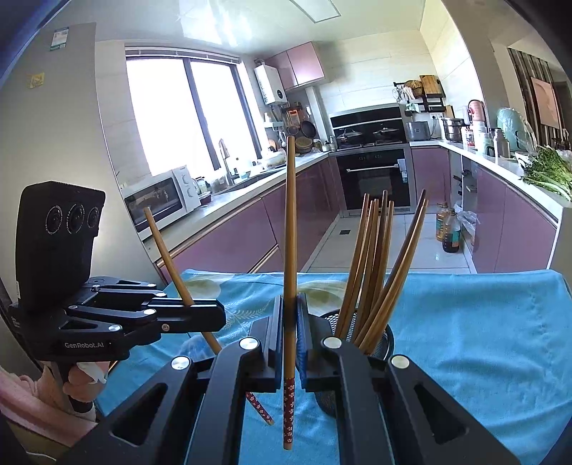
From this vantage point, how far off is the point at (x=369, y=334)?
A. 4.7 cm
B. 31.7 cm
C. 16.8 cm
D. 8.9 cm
C
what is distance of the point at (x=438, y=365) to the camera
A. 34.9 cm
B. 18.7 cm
B
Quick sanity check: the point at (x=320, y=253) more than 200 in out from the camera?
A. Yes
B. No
B
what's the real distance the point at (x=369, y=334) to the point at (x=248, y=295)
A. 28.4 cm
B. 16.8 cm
A
